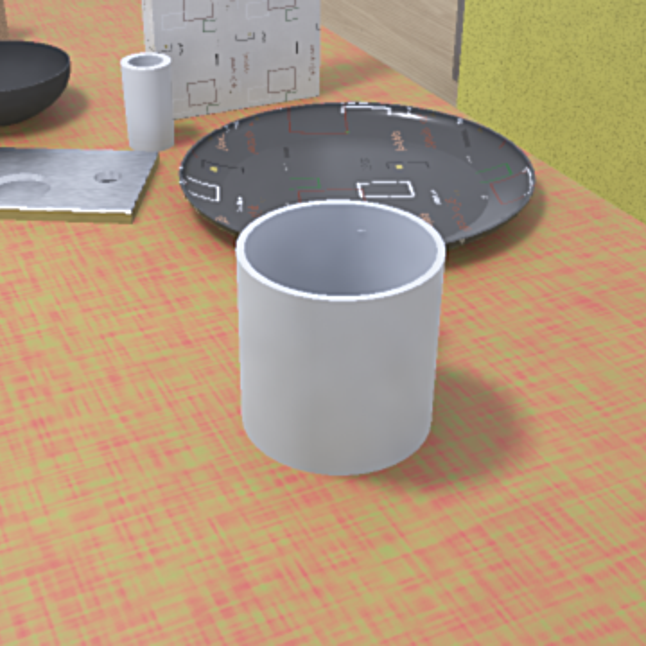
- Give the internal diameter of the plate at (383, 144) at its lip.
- 21.6 centimeters
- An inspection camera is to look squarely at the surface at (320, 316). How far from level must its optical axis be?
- 0 deg
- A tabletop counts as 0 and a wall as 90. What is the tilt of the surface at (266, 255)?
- 90 deg
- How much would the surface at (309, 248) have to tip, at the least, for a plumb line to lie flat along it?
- 0 deg
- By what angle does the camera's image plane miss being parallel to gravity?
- 33 deg
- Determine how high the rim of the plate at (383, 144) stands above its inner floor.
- 1.4 centimeters
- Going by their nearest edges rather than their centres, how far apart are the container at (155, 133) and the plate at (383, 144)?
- 3.1 centimeters
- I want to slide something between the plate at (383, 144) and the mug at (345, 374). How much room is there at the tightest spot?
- 5.0 centimeters
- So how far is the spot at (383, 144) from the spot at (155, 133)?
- 15.5 centimeters
